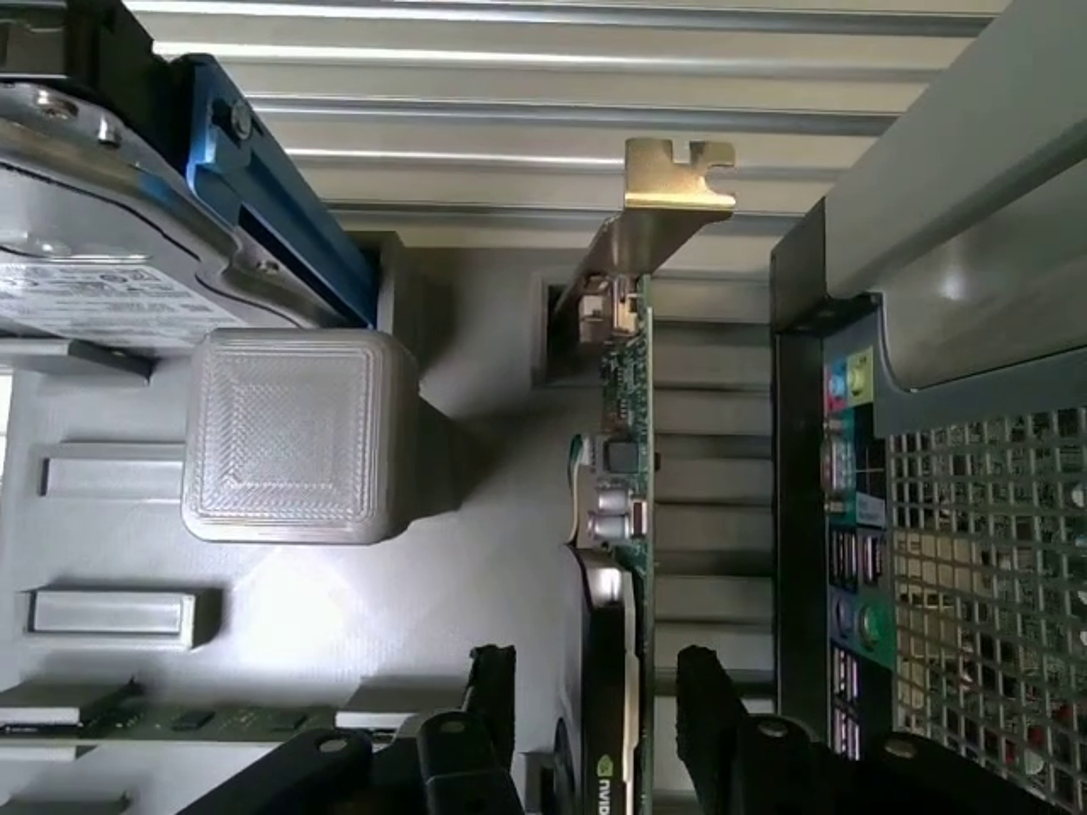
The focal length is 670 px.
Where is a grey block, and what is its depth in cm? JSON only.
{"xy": [298, 435], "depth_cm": 8.5}
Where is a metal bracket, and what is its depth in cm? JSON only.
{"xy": [673, 180], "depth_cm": 11.0}
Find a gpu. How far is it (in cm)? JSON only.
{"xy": [624, 425], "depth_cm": 16.4}
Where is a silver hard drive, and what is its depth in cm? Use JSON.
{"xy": [101, 255], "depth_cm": 12.6}
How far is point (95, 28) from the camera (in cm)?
8.5
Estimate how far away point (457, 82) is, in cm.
24.7
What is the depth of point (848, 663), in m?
0.19
